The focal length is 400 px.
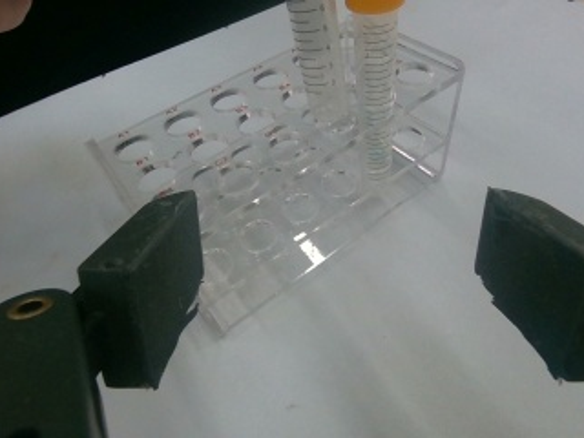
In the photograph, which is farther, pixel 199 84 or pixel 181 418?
pixel 199 84

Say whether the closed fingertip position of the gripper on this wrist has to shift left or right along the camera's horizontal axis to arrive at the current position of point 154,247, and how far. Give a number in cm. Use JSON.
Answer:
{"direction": "left", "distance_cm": 4.1}

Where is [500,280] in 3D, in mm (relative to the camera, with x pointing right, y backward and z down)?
(49, -91, 14)

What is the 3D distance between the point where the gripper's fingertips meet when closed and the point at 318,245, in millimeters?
99

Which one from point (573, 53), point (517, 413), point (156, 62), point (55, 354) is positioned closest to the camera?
point (55, 354)

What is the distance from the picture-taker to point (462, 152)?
240 millimetres

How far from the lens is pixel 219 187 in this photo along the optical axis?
15.2cm

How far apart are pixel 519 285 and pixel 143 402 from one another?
0.159 m

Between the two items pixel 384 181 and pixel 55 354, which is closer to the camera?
pixel 55 354

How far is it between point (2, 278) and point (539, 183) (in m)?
0.307

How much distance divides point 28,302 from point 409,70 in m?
0.173

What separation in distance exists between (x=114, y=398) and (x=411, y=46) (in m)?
0.211

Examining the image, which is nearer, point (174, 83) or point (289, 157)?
point (289, 157)

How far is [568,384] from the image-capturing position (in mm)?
151

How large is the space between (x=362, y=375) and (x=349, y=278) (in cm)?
4.7

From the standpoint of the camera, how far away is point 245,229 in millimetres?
172

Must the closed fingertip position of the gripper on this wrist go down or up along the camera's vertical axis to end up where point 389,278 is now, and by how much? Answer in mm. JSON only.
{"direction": "down", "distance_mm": 23}

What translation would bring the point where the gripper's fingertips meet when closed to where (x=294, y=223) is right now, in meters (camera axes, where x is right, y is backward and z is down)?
(-0.013, -0.069, -0.004)

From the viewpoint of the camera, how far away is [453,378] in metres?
0.160

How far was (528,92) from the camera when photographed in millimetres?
267

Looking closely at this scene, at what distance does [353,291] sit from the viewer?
0.630ft

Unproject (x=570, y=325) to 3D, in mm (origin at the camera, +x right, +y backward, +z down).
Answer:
(52, -72, 20)

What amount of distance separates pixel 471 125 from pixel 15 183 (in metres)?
0.310

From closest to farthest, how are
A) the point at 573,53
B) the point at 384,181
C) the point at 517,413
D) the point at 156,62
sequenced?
the point at 517,413 → the point at 384,181 → the point at 573,53 → the point at 156,62

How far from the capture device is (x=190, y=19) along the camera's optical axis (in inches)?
25.44

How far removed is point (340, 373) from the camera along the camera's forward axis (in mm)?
168

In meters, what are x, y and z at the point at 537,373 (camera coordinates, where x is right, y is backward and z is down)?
(0.100, -0.156, 0.063)
